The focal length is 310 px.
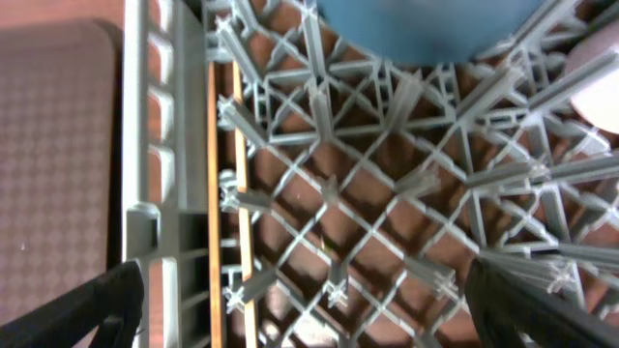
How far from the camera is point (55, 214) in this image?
28.1 cm

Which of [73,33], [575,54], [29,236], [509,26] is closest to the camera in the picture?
[509,26]

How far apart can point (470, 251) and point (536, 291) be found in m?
0.182

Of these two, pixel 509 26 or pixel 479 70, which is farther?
pixel 479 70

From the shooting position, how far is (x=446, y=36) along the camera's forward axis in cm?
19.1

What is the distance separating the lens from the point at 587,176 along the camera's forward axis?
18.9cm

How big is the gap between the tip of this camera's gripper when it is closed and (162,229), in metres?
0.130

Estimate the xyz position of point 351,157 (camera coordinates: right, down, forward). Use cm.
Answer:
(3.7, -1.2, 25.8)

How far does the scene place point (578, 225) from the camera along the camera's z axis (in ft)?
0.721

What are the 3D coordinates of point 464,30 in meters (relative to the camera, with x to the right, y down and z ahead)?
(0.096, -0.086, 0.189)

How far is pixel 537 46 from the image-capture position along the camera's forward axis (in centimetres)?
24.1

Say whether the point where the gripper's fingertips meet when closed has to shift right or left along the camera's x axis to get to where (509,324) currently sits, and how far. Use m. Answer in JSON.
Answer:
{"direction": "right", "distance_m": 0.051}

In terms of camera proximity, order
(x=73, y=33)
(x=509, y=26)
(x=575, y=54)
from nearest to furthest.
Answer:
(x=509, y=26), (x=575, y=54), (x=73, y=33)

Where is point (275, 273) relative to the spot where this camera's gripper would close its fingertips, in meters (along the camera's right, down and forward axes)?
(-0.023, 0.041, 0.141)

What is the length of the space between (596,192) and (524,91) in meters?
0.089

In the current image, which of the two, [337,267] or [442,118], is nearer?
[337,267]

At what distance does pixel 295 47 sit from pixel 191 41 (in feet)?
0.283

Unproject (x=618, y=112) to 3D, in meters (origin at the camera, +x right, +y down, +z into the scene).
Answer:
(0.201, -0.038, 0.201)

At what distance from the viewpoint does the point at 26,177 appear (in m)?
0.291

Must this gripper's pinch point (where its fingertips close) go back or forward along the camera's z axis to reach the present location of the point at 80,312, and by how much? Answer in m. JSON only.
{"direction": "back", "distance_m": 0.029}

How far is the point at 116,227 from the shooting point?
0.272 metres

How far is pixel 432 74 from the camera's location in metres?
0.247

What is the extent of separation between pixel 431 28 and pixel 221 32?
0.127 m

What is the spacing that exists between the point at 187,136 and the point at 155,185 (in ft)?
0.139

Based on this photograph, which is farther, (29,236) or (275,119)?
(29,236)

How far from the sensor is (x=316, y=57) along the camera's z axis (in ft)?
0.765

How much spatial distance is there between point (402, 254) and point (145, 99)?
0.200m
